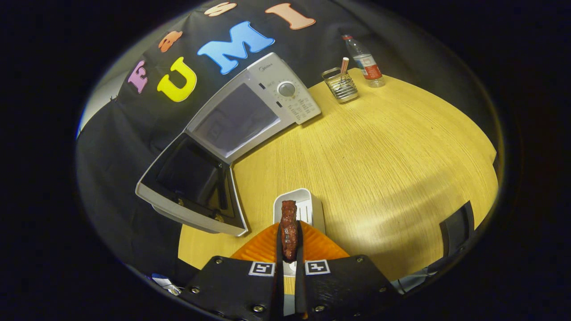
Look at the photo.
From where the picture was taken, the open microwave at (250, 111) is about 37 cm away.
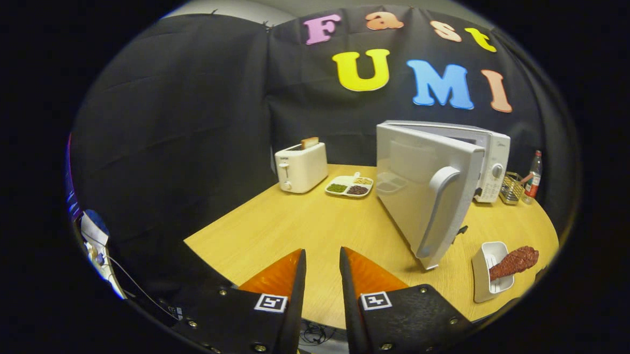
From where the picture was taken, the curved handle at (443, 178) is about 16 cm away.
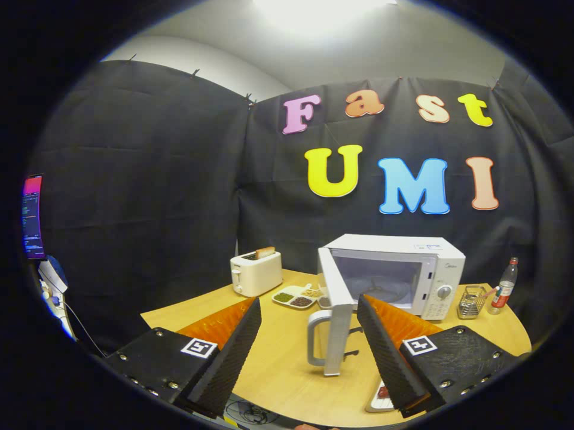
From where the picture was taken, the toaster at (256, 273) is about 65 cm away.
